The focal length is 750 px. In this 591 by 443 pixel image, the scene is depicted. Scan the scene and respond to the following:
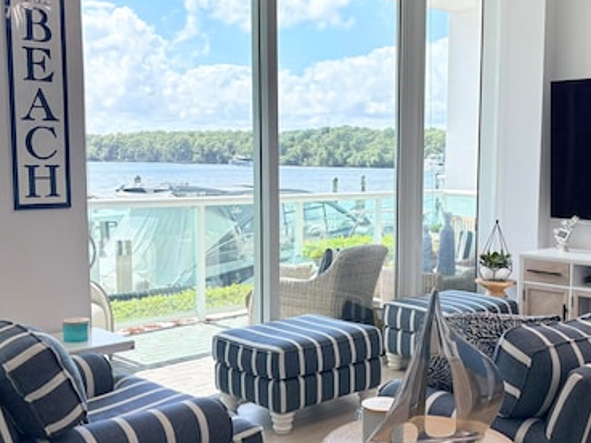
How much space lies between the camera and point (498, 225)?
5.45 m

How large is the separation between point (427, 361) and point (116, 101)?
2586 millimetres

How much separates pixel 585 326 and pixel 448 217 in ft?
10.7

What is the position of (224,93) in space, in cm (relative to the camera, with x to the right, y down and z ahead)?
(-39, -71, 422)

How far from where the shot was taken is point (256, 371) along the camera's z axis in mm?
3572

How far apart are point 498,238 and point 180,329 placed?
2.51m

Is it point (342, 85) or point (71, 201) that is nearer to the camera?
point (71, 201)

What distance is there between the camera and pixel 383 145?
16.4 ft

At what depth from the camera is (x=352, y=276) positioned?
15.6 ft

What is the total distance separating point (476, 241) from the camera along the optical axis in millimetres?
5584

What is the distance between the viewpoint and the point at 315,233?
15.2 feet

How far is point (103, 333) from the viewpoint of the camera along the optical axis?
3453 millimetres

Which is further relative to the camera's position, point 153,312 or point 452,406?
point 153,312

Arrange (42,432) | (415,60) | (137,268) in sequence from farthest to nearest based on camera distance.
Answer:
(415,60) > (137,268) > (42,432)

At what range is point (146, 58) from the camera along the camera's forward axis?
3995 mm

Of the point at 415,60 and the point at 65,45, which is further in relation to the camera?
the point at 415,60

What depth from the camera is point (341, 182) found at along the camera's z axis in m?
4.77

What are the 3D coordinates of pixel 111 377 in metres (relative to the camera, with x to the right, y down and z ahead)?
(-0.68, 0.58, 2.82)

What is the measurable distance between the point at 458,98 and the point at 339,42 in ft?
3.97

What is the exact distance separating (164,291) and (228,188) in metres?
0.67

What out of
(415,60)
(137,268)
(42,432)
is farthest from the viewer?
(415,60)

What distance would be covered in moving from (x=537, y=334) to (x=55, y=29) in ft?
8.04

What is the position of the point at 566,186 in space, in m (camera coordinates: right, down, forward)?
(1.88, -0.24, 5.07)
